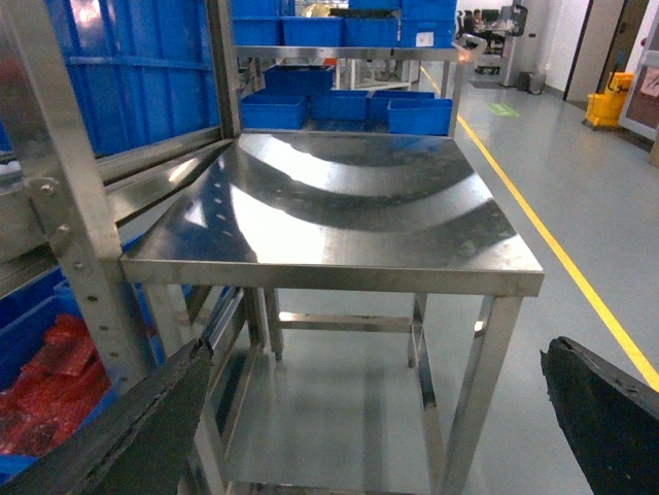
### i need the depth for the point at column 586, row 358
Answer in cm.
9.0 centimeters

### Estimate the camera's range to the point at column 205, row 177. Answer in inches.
31.4 inches

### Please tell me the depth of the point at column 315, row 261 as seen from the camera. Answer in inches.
21.0 inches

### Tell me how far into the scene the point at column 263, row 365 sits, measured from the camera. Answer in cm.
145.4 centimeters

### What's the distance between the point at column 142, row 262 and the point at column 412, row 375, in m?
1.088 meters

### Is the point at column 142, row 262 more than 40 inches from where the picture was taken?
No

